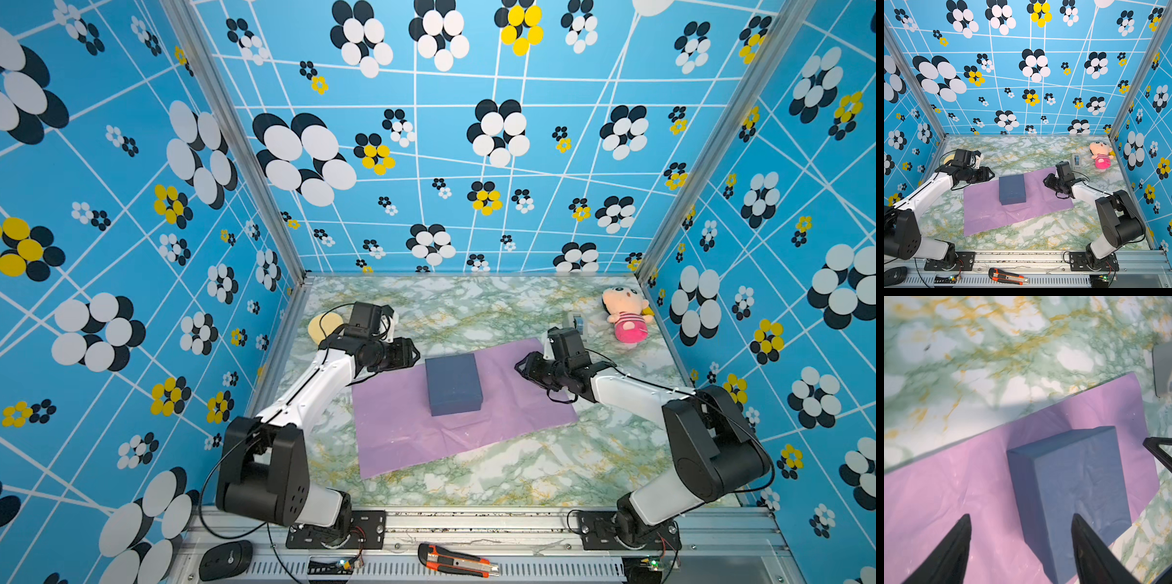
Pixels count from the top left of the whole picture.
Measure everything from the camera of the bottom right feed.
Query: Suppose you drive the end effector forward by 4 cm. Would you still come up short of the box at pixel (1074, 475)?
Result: Yes.
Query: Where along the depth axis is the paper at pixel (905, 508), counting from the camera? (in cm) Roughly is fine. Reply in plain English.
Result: Looks like 17 cm.
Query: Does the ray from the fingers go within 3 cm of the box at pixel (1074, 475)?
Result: No.
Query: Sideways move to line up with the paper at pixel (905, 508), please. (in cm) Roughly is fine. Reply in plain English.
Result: That's 12 cm to the left.
